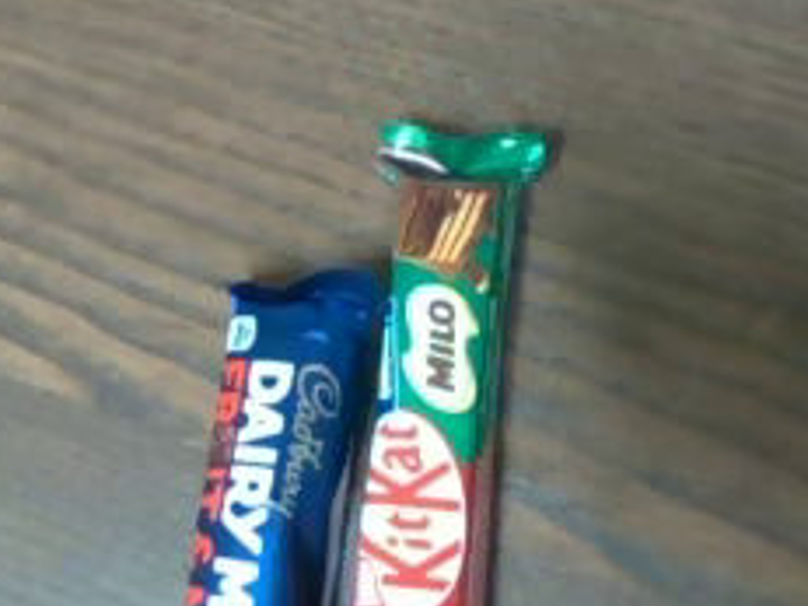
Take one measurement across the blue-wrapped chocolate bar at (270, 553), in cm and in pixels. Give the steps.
Physical size ≈ 2.7 cm
Edge pixels: (194, 541), (322, 562)
Size in the image = √((322 - 194)² + (562 - 541)²) = 130 px
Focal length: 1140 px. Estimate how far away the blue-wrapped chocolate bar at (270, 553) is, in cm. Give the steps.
Depth = focal length × physical size / size in the image = 1140 × 2.7 / 130 = 23.7 cm
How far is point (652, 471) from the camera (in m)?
0.255
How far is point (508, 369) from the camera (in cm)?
26.5
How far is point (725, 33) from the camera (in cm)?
28.8
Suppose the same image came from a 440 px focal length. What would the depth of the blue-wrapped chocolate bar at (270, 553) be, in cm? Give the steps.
Depth = focal length × physical size / size in the image = 440 × 2.7 / 130 = 9.1 cm
